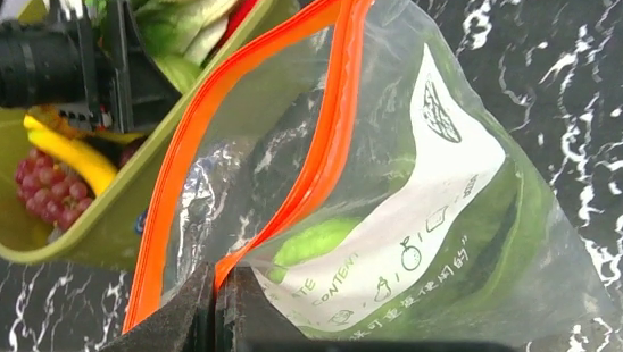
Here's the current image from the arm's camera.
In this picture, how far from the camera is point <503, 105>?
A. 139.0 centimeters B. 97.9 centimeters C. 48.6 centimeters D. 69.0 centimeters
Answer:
C. 48.6 centimeters
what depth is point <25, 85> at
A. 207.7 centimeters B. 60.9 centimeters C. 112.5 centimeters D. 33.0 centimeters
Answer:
D. 33.0 centimeters
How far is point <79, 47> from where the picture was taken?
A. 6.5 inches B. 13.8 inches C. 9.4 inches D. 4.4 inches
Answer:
B. 13.8 inches
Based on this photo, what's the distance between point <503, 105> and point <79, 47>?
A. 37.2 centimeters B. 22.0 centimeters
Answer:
A. 37.2 centimeters
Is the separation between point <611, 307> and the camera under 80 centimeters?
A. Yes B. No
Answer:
A. Yes
